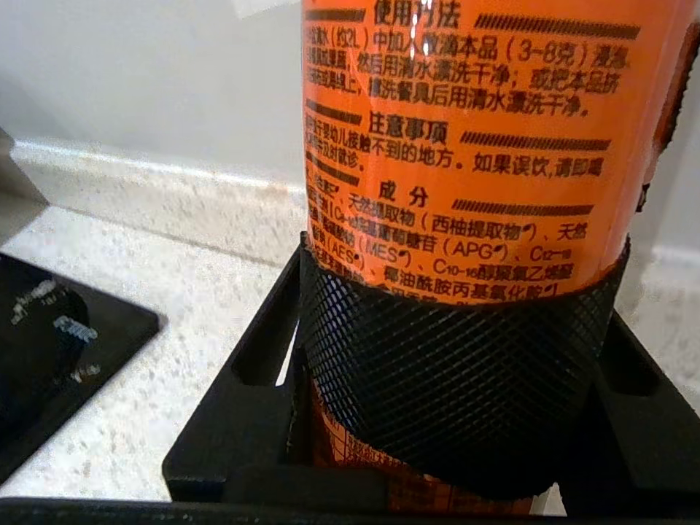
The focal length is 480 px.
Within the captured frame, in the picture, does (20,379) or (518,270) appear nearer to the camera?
(518,270)

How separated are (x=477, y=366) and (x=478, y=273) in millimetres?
14

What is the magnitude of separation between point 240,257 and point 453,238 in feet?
0.76

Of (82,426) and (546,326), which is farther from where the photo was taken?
(82,426)

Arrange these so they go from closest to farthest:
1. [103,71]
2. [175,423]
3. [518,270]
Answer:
[518,270] < [175,423] < [103,71]

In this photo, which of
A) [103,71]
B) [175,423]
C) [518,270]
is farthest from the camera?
[103,71]

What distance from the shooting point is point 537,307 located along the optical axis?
6.3cm

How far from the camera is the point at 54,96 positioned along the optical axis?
307 millimetres

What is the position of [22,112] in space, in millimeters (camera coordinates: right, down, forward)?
(-225, -103, 341)

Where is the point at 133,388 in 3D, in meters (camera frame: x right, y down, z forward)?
(-0.098, 0.057, 0.221)

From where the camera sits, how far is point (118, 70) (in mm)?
257

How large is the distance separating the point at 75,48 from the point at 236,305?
164 millimetres

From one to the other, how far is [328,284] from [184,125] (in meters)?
0.22

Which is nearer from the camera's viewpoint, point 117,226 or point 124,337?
point 124,337

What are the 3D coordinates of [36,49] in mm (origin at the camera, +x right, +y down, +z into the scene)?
(-179, -122, 283)

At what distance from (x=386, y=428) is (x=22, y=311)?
27.3 centimetres

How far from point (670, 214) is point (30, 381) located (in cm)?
27.7

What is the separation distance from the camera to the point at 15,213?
15.14 inches

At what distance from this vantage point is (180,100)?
247mm

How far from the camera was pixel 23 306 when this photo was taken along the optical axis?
0.28m

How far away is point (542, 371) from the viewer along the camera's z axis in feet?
0.22

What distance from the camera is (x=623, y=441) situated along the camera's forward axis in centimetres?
6.9

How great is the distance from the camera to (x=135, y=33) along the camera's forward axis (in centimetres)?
23.3
